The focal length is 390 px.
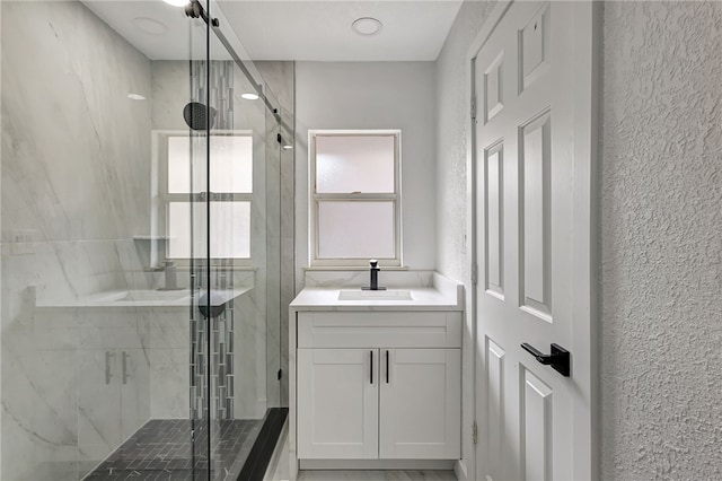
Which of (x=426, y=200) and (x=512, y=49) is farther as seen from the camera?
(x=426, y=200)

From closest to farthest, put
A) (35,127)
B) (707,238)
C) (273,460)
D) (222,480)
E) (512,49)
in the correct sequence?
1. (707,238)
2. (35,127)
3. (512,49)
4. (222,480)
5. (273,460)

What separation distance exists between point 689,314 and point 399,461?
1.77 meters

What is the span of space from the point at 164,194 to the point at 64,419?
76 cm

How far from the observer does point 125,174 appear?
1.31 meters

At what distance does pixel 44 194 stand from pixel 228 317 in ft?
2.60

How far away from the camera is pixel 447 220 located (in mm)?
2303

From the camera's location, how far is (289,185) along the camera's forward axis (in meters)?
2.64

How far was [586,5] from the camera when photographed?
847 mm

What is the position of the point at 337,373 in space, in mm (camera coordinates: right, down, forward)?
(-115, 659, 1928)

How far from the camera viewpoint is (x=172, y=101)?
131 cm

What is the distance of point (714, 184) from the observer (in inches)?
22.6

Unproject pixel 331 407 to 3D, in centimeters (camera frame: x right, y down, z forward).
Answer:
(-15, 83, 193)

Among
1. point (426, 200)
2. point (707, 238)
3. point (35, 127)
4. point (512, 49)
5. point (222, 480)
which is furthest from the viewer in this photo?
point (426, 200)

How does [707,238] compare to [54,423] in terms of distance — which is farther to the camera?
[54,423]

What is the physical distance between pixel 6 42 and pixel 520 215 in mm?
1473

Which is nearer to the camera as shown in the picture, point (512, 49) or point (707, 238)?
point (707, 238)

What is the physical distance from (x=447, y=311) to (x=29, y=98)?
5.72 ft

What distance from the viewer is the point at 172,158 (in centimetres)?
133

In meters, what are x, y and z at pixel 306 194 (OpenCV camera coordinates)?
(-0.37, -0.31, 2.66)

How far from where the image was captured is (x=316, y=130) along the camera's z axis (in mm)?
2652

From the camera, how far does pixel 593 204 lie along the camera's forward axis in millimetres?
841

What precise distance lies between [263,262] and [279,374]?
2.69 ft
